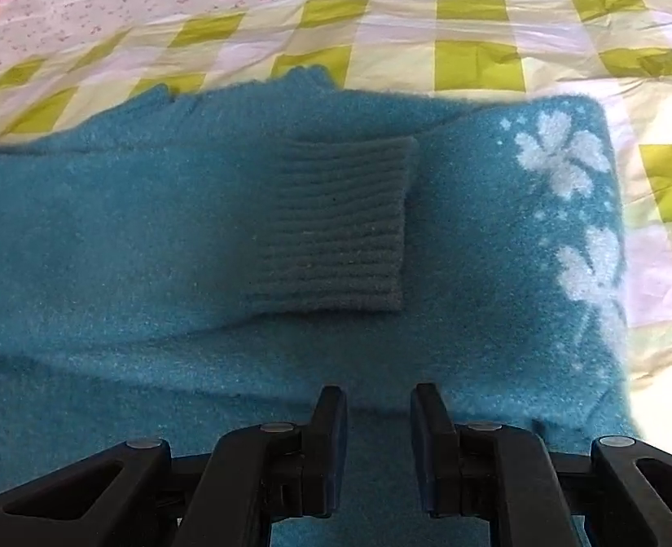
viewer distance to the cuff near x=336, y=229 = 24.3 cm
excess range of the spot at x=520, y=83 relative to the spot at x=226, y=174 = 5.4 cm
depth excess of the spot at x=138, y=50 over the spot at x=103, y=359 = 23.9 cm
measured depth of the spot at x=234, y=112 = 34.7 cm
